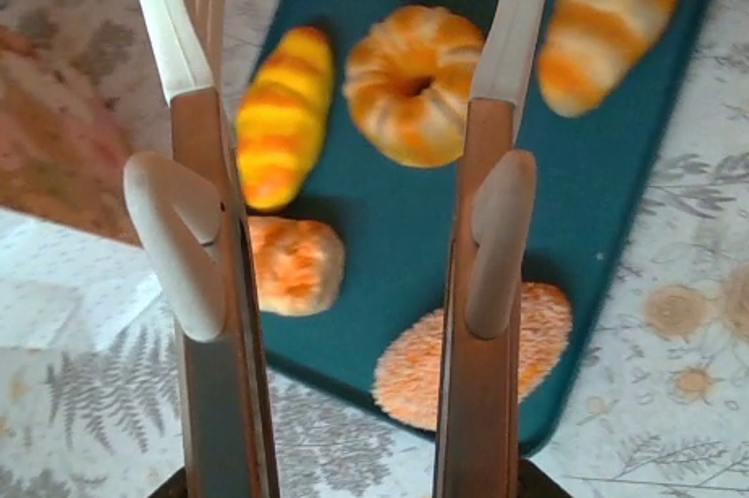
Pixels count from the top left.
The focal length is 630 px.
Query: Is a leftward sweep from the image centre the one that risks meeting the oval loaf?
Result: no
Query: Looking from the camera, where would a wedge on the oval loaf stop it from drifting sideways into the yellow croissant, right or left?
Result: left
